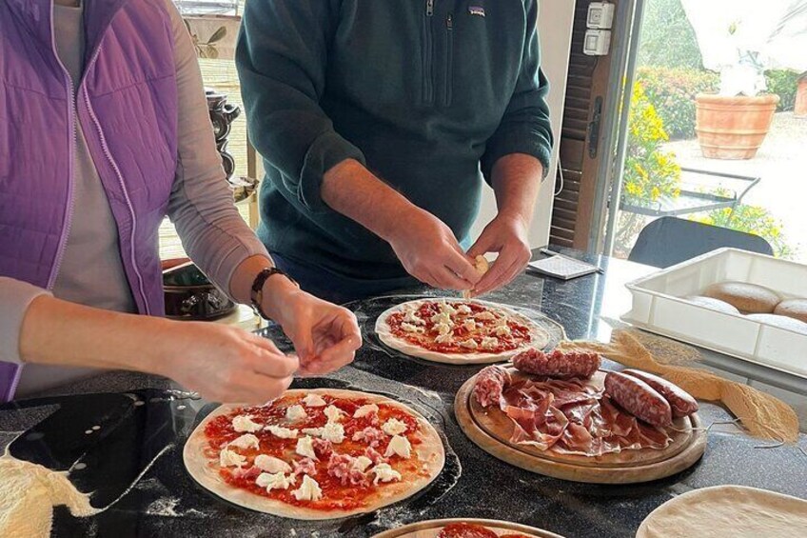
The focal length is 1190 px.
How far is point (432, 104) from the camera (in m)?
1.86
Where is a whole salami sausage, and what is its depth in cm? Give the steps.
Position in the image: (557, 364)
Endpoints: (513, 361), (599, 366)
Apparent size = √((599 - 513)² + (366 - 361)²) = 86 px
True size ≈ 11.3 cm
Distance = focal length × true size / apparent size = 1190 × 11.3 / 86 = 156.4 cm
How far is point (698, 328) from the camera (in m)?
1.74
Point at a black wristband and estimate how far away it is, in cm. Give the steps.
Position in the image: (260, 288)
Endpoints: (253, 308), (276, 268)
Apparent size = √((276 - 253)² + (308 - 268)²) = 46 px
True size ≈ 6.0 cm
Distance = focal length × true size / apparent size = 1190 × 6.0 / 46 = 155.2 cm
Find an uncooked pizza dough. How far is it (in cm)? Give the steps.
Position in the image: (303, 512)
Endpoints: (186, 468), (443, 459)
Apparent size = √((443 - 186)² + (468 - 459)²) = 257 px
True size ≈ 29.2 cm
Distance = focal length × true size / apparent size = 1190 × 29.2 / 257 = 135.2 cm
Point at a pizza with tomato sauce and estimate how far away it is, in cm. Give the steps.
Position in the image: (316, 453)
Endpoints: (183, 455), (443, 451)
Apparent size = √((443 - 183)² + (455 - 451)²) = 260 px
True size ≈ 30.8 cm
Distance = focal length × true size / apparent size = 1190 × 30.8 / 260 = 141.0 cm
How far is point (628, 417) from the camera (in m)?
1.48
